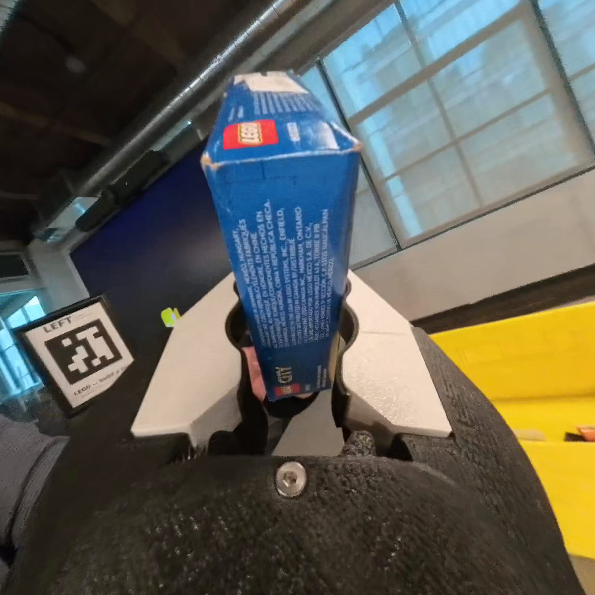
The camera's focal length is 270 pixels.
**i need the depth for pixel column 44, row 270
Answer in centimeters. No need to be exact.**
about 387 cm

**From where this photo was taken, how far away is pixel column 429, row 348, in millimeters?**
about 85 mm

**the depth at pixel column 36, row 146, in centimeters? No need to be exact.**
about 251 cm

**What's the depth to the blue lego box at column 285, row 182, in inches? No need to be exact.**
about 3 in

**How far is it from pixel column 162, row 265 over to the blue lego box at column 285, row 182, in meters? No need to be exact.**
about 1.90 m

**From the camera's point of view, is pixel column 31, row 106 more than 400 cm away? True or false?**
false

